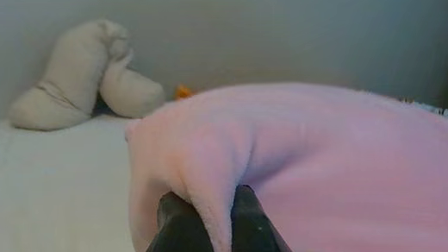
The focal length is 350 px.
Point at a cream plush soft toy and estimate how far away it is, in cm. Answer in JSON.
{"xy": [90, 58], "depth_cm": 98.7}
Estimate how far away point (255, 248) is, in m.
0.064
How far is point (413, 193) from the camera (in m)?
0.127
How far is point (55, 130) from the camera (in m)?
0.991
